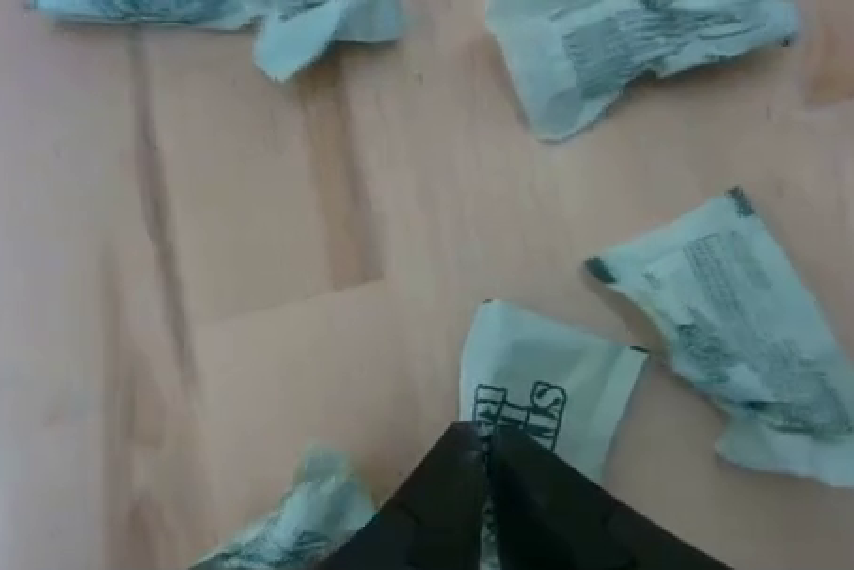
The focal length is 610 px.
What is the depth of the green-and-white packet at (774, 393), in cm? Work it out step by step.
True size: about 5.4 cm
Edges: (664, 228), (837, 486)
Apparent size = sqrt((837 - 664)^2 + (486 - 228)^2) = 311 px
Depth = focal length * true size / apparent size = 610 * 5.4 / 311 = 10.6 cm
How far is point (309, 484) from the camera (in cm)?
10.9
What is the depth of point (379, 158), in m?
0.125
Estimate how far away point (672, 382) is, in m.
0.113
